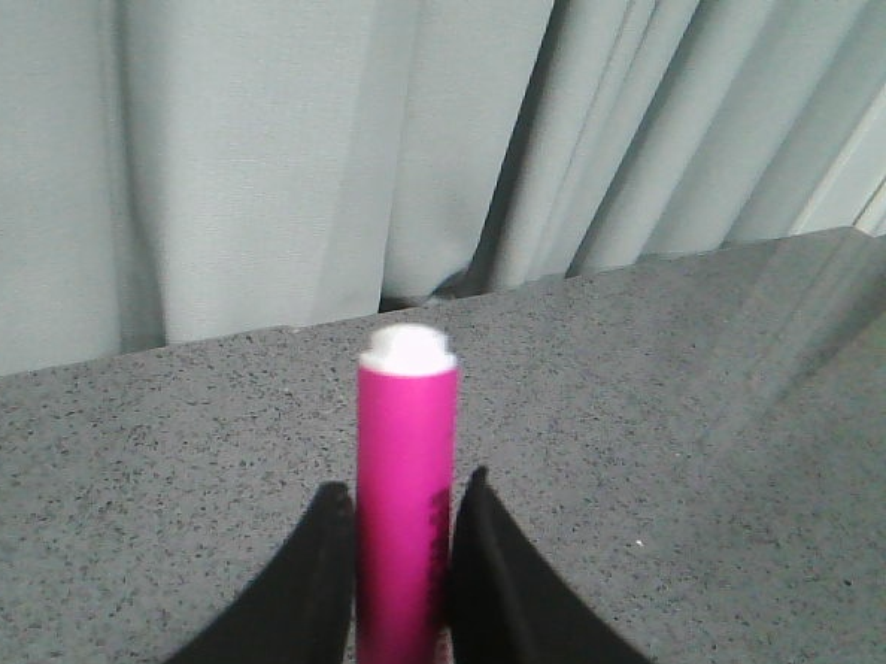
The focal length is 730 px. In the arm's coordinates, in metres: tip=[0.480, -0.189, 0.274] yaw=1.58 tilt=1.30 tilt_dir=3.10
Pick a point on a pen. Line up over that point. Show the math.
Pen: pixel (406, 449)
Going straight down, the gripper lands at: (407, 537)
Gap right in the image ≈ -0.006 m
Gap up in the image ≈ -0.007 m, ignoring height (the point only appears above the landing spot because of the viewpoint)
Image right, in the arm's axes = (cos(yaw), sin(yaw)) = (cos(1.58), sin(1.58)) = (-0.009, 1.000)
Image up, in the arm's axes = (-sin(yaw), cos(yaw)) = (-1.000, -0.009)
Move = gap right × image right + gap up × image up = -0.006 × (-0.009, 1.000) + (-0.007) × (-1.000, -0.009) = (0.007, -0.006) m
New position = tip + move = (0.480, -0.189) + (0.007, -0.006) = (0.487, -0.195) m
Length of the move = √(0.007² + (-0.006)²) = 0.009 m
Lined up already (within 0.02 m)? 0.009 < 0.02, so yes
